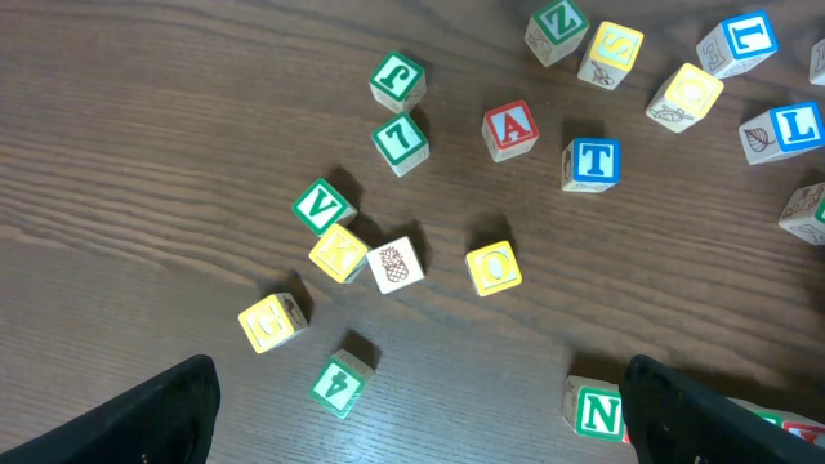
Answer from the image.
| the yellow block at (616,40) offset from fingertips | 13.9 cm to the right, 6.5 cm up, 24.5 cm forward |
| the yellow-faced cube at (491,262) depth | 27.5 cm |
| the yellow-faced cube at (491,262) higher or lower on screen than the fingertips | Higher |
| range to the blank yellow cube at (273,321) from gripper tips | 20.9 cm |
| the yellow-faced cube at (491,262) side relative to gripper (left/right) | Right |
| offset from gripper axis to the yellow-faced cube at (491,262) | 5.0 cm to the right, 6.6 cm down |
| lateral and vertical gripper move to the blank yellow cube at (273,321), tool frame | 9.5 cm to the left, 10.5 cm down |
